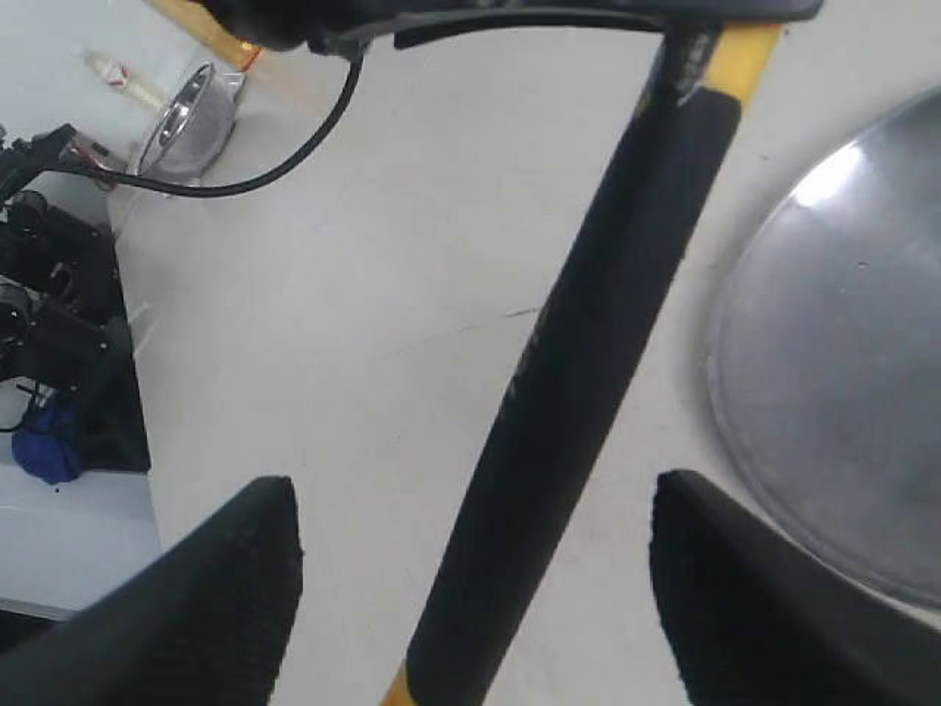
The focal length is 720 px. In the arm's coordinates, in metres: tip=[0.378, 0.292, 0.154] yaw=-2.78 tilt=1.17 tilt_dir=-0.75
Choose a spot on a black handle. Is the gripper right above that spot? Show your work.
Black handle: pixel (588, 399)
Where the gripper would land: (518, 540)
Offset right in the image ≈ 0.020 m
Offset up in the image ≈ 0.019 m
Image right, in the arm's axes = (cos(yaw), sin(yaw)) = (cos(-2.78), sin(-2.78)) = (-0.935, -0.354)
Image up, in the arm's axes = (-sin(yaw), cos(yaw)) = (0.354, -0.935)
Move = offset right × image right + offset up × image up = 0.020 × (-0.935, -0.354) + 0.019 × (0.354, -0.935) = (-0.012, -0.025) m
New position = tip + move = (0.378, 0.292) + (-0.012, -0.025) = (0.366, 0.267) m
Distance to move = √((-0.012)² + (-0.025)²) = 0.028 m
Lined up (within 0.02 m)? 0.028 ≥ 0.02, so no
